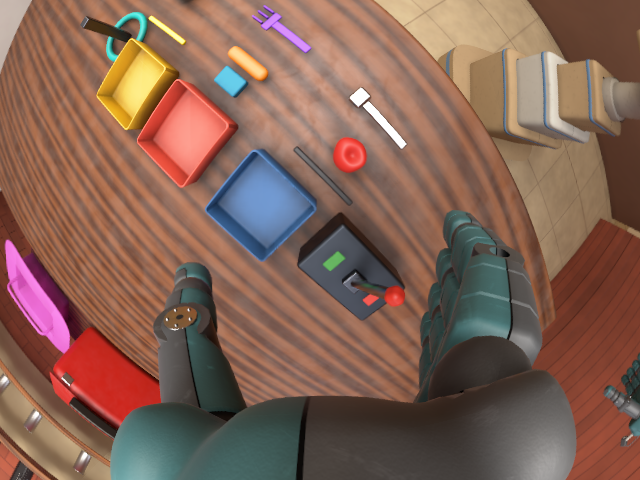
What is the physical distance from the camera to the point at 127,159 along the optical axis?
1.230 feet

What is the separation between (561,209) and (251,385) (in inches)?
82.07

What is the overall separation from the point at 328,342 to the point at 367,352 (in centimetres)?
10.1

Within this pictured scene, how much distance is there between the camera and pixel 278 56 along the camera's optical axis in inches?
12.50

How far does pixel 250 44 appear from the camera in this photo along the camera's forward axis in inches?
12.09

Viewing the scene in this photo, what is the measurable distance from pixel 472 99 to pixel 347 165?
0.896m

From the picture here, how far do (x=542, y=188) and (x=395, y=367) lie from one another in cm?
150.4

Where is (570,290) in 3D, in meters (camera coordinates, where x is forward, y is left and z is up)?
(1.179, -1.903, -0.384)

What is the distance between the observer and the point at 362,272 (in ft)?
1.245

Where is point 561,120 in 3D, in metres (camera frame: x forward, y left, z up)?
(0.431, -0.724, 0.358)

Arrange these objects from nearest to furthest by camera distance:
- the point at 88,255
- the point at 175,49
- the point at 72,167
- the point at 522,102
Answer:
the point at 175,49 < the point at 72,167 < the point at 88,255 < the point at 522,102

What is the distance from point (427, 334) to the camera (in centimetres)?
16.7

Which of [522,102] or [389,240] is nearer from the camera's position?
[389,240]

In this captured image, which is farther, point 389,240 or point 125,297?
point 125,297

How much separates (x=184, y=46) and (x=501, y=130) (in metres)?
0.955

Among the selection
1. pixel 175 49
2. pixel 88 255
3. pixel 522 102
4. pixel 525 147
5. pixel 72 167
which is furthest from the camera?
pixel 525 147

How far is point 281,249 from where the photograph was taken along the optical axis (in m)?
0.443

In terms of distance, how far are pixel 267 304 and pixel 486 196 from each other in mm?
485

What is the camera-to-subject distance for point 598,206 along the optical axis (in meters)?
1.131

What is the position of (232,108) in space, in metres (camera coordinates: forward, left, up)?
(0.350, 0.142, 0.214)

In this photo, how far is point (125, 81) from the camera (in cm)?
31.1

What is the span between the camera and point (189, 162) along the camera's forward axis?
1.247 ft

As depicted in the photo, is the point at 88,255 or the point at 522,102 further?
the point at 522,102
